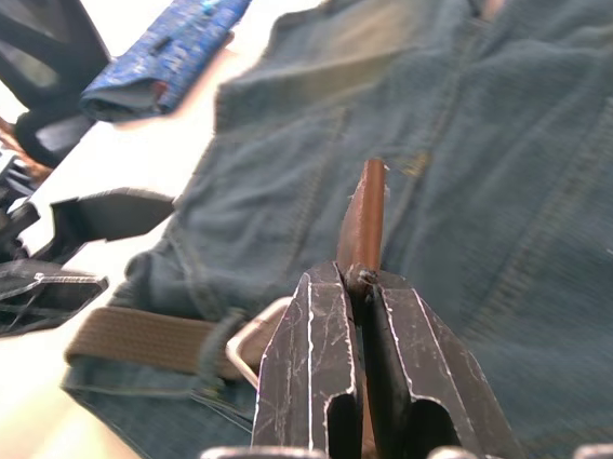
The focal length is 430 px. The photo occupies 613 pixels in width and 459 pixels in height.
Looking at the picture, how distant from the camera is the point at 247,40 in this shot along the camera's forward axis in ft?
1.739

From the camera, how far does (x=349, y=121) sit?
315mm

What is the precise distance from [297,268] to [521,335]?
128mm

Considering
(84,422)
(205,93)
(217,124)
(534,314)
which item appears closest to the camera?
(534,314)

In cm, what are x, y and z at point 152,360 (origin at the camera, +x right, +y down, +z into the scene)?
(-8.8, 7.5, 24.7)

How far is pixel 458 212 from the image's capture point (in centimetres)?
21.9

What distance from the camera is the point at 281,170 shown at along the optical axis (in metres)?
0.330

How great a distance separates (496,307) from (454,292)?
0.020 meters

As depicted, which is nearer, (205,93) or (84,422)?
(84,422)

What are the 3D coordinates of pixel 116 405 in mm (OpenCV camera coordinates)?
(-111, 103, 250)

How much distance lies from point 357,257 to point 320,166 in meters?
0.223

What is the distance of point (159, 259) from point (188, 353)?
10.2cm

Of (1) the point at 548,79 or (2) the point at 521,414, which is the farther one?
(1) the point at 548,79

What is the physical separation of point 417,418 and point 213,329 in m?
0.199

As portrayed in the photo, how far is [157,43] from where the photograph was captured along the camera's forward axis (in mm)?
595

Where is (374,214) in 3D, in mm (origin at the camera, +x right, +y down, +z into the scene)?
(14, -3, 88)

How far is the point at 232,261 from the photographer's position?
0.292 metres

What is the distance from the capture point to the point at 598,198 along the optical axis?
0.184m

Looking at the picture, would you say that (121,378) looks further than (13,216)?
Yes

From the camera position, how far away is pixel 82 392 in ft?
0.851

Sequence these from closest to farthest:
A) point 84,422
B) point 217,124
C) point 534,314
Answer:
point 534,314
point 84,422
point 217,124

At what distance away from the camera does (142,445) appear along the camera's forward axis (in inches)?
9.10

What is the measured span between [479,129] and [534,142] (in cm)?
3.3
